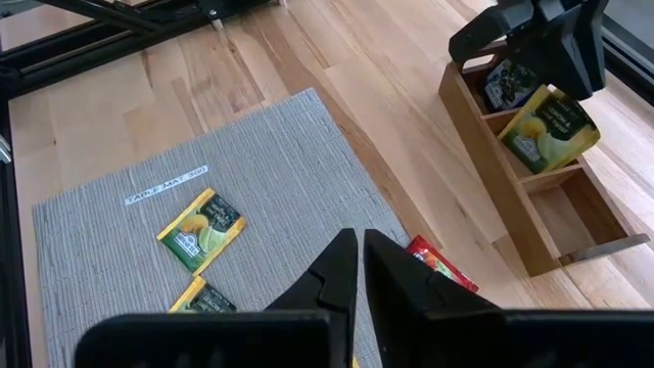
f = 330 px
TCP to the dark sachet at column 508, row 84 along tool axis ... 28.6cm
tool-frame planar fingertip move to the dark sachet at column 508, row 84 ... Right 18.7cm, then up 3.0cm
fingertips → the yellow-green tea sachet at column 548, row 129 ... 30.3cm
